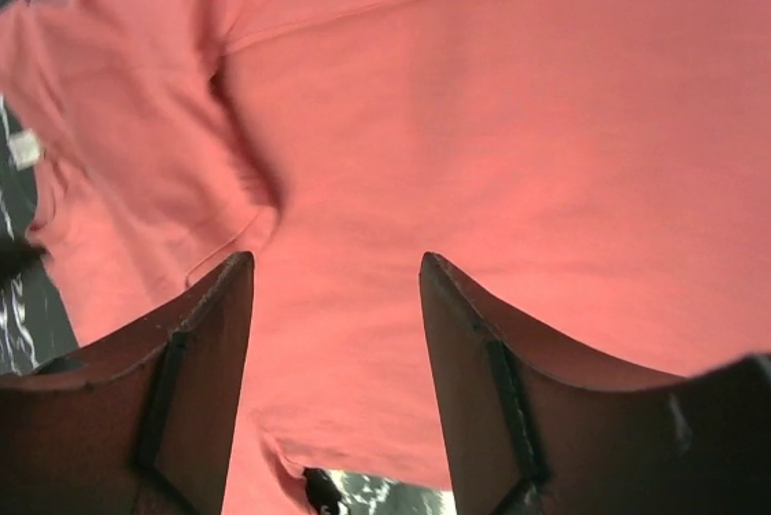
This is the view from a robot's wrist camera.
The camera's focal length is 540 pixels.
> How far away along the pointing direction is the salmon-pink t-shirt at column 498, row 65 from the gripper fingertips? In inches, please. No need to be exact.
5 in
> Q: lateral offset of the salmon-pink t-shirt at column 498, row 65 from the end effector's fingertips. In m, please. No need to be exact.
Right: 0.07 m
